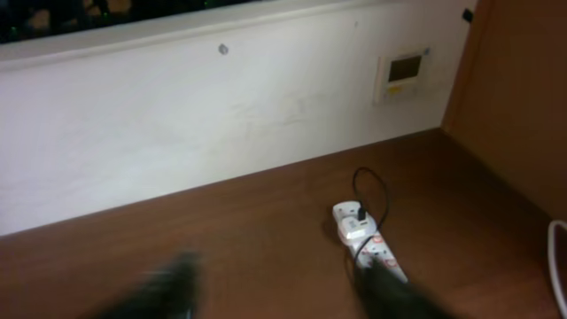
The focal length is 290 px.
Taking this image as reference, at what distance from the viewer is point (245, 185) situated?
0.742 metres

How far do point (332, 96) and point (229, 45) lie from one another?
27.2 cm

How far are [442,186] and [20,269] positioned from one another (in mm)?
962

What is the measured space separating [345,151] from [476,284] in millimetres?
425

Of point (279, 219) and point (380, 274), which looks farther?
point (279, 219)

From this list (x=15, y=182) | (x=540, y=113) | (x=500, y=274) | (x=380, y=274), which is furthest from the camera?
(x=15, y=182)

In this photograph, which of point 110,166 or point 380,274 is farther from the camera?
point 110,166

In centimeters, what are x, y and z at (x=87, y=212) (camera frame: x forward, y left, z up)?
(70.7, 48.0, -13.3)

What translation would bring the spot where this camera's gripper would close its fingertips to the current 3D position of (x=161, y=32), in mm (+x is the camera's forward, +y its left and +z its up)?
(414, 212, 260)

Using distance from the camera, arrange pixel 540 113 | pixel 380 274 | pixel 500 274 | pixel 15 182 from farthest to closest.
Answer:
pixel 15 182
pixel 540 113
pixel 500 274
pixel 380 274

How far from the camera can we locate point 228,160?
28.68 inches

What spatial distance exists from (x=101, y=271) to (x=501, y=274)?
0.779 metres

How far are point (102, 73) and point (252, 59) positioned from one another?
0.278m

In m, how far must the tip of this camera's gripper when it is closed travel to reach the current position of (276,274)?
0.497

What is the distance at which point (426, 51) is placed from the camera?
67.0 cm

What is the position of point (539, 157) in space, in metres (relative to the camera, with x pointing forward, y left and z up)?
(0.589, -0.536, 0.003)

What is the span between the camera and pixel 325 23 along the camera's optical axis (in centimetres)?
57.9

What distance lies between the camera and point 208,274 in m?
0.567

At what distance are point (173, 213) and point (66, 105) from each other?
315 mm

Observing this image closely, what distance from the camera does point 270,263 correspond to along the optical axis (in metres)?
0.572

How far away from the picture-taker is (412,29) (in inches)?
25.07

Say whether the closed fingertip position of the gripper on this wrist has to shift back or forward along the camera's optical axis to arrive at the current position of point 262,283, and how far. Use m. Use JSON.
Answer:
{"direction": "forward", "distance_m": 0.447}

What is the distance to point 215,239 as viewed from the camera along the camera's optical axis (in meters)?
0.627

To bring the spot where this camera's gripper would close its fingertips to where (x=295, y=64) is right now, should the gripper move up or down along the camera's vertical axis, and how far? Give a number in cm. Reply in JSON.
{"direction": "up", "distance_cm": 23.7}

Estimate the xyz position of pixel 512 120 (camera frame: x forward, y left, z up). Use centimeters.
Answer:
(62.8, -51.1, 8.3)

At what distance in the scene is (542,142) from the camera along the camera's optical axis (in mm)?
576

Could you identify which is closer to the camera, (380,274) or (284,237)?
(380,274)
